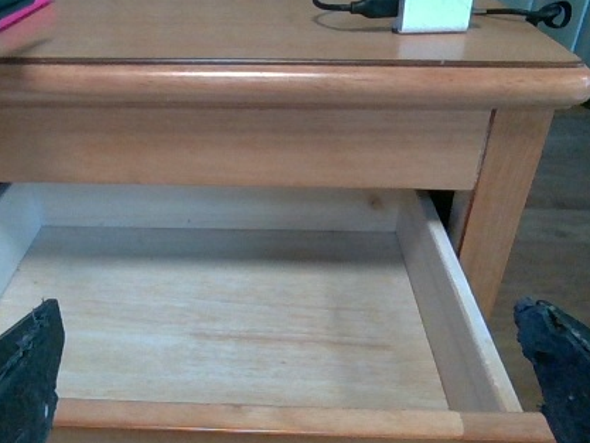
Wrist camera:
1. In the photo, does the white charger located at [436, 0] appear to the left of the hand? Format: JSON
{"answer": false}
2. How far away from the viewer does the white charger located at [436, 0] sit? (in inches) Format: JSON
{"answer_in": 14.7}
